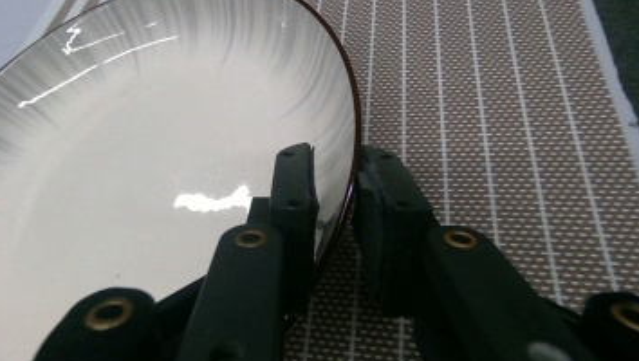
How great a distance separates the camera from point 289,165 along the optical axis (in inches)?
3.58

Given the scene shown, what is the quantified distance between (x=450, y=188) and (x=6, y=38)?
0.299 meters

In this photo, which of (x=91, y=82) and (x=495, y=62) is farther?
(x=91, y=82)

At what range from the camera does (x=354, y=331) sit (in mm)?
111

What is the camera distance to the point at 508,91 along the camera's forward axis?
0.134m

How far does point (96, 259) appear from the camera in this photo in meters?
0.141

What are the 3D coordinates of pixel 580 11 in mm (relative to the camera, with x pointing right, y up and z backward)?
(95, 62, -144)

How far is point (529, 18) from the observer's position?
147mm

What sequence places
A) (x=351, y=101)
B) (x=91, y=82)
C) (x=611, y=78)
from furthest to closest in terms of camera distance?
1. (x=91, y=82)
2. (x=611, y=78)
3. (x=351, y=101)

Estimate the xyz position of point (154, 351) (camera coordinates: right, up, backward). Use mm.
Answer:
(-23, -24, -54)

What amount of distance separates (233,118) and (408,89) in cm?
6.8

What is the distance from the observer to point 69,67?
17.3 cm

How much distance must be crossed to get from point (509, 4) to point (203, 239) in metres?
0.144

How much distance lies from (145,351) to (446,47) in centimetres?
14.2

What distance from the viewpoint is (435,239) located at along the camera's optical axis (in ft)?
0.228

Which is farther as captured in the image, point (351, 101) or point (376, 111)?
point (376, 111)

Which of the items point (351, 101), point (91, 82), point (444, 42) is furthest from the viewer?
point (91, 82)

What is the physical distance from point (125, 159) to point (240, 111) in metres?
0.057

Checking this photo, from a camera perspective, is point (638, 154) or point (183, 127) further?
point (183, 127)

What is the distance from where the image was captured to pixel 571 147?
0.120m

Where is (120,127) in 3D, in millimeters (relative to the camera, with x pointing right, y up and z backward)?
(-91, 24, -175)

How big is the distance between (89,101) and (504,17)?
183mm

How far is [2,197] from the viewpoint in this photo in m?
0.162
